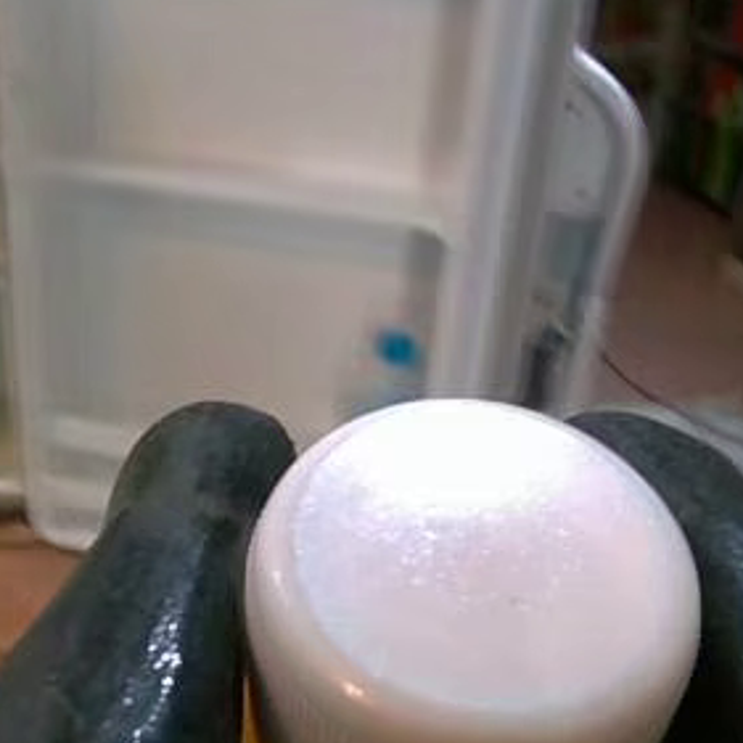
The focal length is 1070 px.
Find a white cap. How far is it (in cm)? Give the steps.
Location: (471, 588)
Endpoints: (252, 646), (696, 646)
Size in pixels = 696 - 252 = 444 px
Actual size ≈ 2.7 cm
Distance = focal length × actual size / size in pixels = 1070 × 2.7 / 444 = 6.5 cm
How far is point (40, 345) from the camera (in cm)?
86.0
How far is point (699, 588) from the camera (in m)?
0.067
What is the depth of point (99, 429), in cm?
88.4
